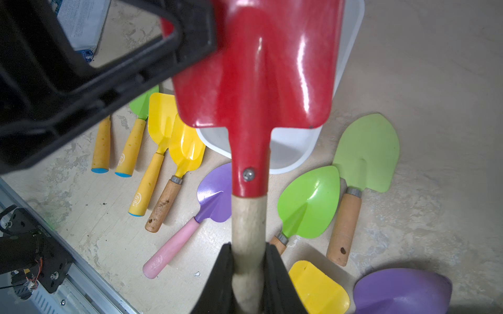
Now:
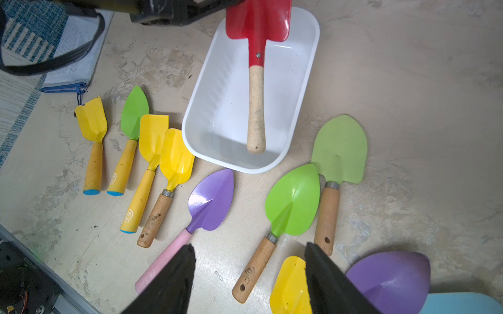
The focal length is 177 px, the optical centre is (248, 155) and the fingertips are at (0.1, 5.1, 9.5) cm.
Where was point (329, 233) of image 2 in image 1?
[346, 243]
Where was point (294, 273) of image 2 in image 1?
[303, 276]
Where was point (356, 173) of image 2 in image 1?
[382, 180]
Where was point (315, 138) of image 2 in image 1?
[340, 136]
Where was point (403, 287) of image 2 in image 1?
[417, 305]
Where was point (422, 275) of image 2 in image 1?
[442, 297]
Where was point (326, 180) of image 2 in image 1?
[347, 185]
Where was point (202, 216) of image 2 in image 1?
[211, 206]
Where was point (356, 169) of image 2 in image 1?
[382, 176]
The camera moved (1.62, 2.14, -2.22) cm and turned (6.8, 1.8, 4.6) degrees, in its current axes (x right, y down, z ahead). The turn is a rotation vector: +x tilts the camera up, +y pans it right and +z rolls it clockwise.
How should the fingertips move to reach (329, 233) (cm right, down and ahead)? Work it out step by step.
In image 1: (346, 243)
Lens distortion: small
With the camera's turn undone = (346, 243) rotated by (-6.8, -1.8, -4.6) degrees = (353, 260)
Shift in y = 260 − 233 = 27 px
Pixels from centre = 260 − 155 = 105 px
Depth = (focal length × move down − pixels from centre × move ahead) ÷ shift = (177 × 2.14 − 105 × (-2.22)) ÷ 27 = (378.78 − (-233.1)) ÷ 27 = 611.88 ÷ 27 = 22.7 cm
Right of the camera ≈ 10.4 cm
Down from the camera ≈ 9.3 cm
Offset = (right, down, depth) − fingertips = (10.4, 9.3, 22.7) − (0.1, 5.1, 9.5) = (10.3, 4.2, 13.2) cm
Between the fingers? no
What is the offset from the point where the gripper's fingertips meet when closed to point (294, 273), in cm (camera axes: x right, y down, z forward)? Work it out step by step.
In image 1: (303, 276)
Lens distortion: small
With the camera's turn undone = (303, 276) rotated by (-6.8, -1.8, -4.6) degrees = (313, 303)
Shift in y = 303 − 273 = 30 px
Pixels from centre = 303 − 155 = 148 px
Depth = (focal length × move down − pixels from centre × move ahead) ÷ shift = (177 × 2.14 − 148 × (-2.22)) ÷ 30 = (378.78 − (-328.56)) ÷ 30 = 707.34 ÷ 30 = 23.6 cm
Right of the camera ≈ 6.2 cm
Down from the camera ≈ 14.7 cm
Offset = (right, down, depth) − fingertips = (6.2, 14.7, 23.6) − (0.1, 5.1, 9.5) = (6.1, 9.6, 14.1) cm
Between the fingers? no
